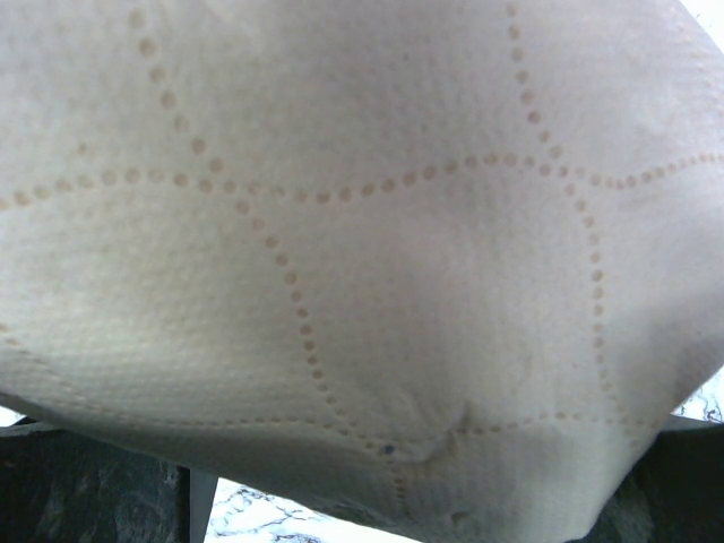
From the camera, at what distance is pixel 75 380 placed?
0.205 feet

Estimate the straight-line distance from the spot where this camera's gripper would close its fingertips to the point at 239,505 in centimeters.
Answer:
9.4

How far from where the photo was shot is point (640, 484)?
0.054 m

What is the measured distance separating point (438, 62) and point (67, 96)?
1.89 inches

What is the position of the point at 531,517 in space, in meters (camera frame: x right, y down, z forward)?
(0.026, 0.039, 0.070)

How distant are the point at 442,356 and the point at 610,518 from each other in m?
0.031

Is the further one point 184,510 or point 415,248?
point 184,510

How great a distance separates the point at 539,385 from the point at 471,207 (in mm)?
28

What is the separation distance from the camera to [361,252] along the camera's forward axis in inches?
2.36

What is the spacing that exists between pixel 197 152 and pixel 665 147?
0.065 m

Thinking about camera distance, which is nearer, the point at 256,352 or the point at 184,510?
the point at 256,352

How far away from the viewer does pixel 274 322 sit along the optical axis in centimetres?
6.1

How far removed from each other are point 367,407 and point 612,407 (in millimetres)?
37

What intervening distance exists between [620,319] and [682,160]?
24 millimetres

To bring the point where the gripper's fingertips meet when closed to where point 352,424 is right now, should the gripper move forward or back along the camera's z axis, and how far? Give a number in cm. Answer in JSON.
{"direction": "back", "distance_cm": 8.4}

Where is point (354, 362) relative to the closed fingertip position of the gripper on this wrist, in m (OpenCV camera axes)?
(0.005, -0.006, -0.086)

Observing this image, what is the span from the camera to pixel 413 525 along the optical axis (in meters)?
0.073

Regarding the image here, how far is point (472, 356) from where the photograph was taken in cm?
6.3

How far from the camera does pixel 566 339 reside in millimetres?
64

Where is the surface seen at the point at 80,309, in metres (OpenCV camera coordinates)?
(-0.039, 0.005, 0.060)

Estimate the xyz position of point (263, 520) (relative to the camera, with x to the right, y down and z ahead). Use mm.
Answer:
(-42, 104, 185)

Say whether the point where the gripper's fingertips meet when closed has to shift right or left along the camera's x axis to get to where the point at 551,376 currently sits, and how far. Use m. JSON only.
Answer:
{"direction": "right", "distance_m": 0.034}

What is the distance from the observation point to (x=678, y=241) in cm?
6.4

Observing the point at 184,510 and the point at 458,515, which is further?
the point at 184,510

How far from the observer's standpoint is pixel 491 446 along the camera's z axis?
0.066m
